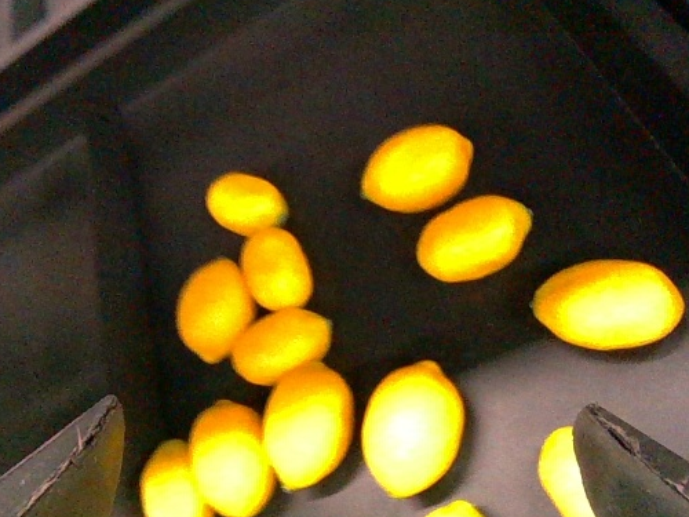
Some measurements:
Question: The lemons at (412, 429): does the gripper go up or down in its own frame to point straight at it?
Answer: Down.

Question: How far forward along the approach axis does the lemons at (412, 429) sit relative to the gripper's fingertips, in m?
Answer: 0.191 meters.

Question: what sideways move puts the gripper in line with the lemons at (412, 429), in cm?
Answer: Right: 6.2 centimeters.

